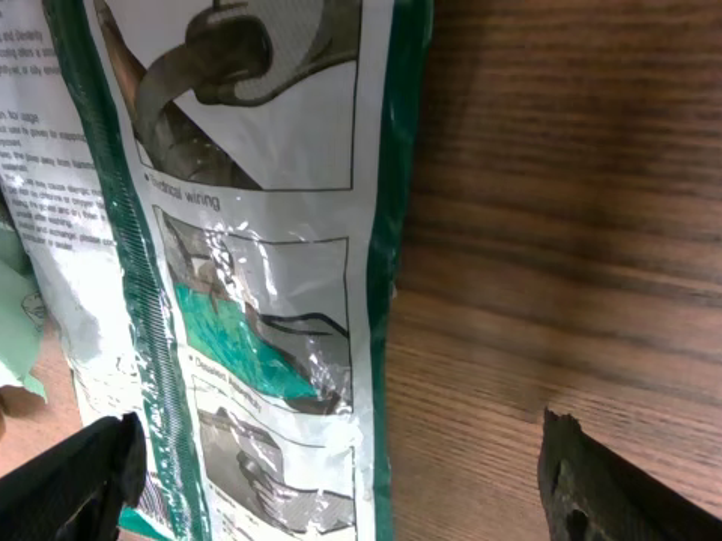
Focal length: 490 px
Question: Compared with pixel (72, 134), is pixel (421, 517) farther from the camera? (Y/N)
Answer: Y

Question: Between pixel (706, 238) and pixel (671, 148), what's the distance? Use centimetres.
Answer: Pixel (671, 148) lies at a distance from pixel (706, 238) of about 1.6 cm.

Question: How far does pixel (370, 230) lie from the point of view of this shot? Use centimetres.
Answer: Seen from the camera, pixel (370, 230) lies at a depth of 8.8 cm.

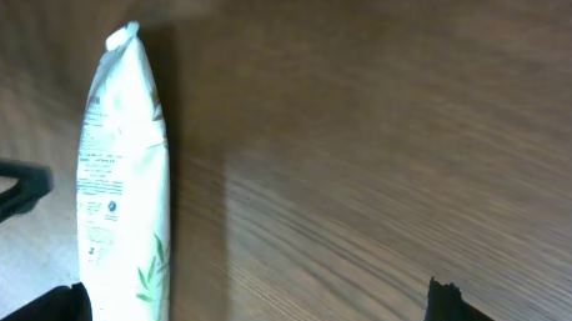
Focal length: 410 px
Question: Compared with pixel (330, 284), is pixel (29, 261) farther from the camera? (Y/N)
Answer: Y

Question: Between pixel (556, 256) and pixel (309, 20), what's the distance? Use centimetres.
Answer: Pixel (309, 20) lies at a distance from pixel (556, 256) of about 14.7 cm.

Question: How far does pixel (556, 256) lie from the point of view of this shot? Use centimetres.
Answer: Seen from the camera, pixel (556, 256) lies at a depth of 17.1 cm.

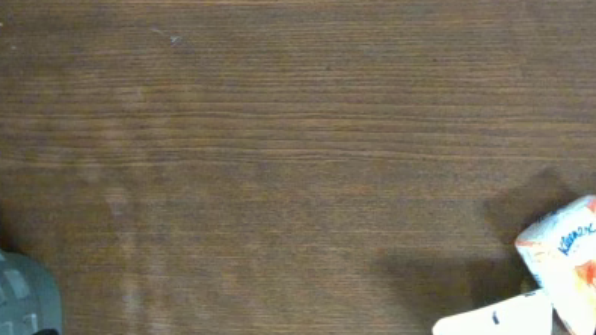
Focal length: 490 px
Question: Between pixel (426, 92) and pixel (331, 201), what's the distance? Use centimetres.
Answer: Pixel (331, 201) lies at a distance from pixel (426, 92) of about 9.2 cm.

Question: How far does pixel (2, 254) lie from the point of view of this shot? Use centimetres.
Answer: Seen from the camera, pixel (2, 254) lies at a depth of 28.8 cm.

